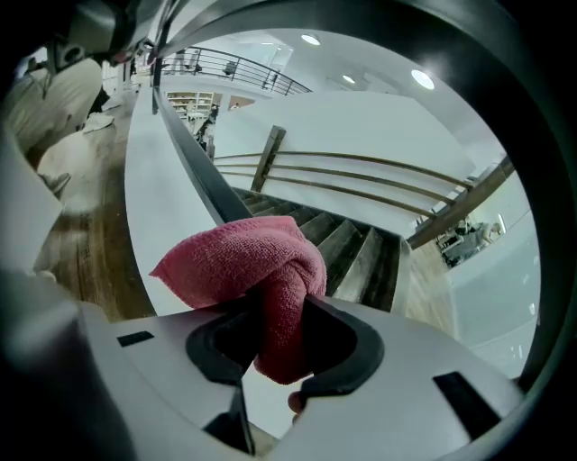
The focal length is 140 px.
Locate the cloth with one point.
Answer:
(241, 264)

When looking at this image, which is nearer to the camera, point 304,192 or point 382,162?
point 382,162

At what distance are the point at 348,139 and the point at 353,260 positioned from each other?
1.230 metres

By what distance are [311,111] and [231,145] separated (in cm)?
194.9

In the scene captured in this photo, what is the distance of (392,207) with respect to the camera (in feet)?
3.816

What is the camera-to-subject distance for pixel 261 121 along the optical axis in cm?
187.0

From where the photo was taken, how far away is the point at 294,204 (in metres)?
1.855

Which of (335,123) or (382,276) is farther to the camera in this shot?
(335,123)

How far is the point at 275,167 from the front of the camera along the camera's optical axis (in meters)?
2.002

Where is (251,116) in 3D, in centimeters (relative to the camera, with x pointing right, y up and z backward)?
(-60.1, 193.9, -194.9)

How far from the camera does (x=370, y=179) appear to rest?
1.219 meters

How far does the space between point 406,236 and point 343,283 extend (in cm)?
99.0

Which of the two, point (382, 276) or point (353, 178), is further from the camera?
point (353, 178)

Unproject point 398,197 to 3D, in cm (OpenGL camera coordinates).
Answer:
(109.0, 29.7, -110.5)

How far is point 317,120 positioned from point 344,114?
332 millimetres

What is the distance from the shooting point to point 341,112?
115.4cm

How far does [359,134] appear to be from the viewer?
3.733 ft

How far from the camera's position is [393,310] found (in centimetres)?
55.3

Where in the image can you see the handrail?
(193, 158)
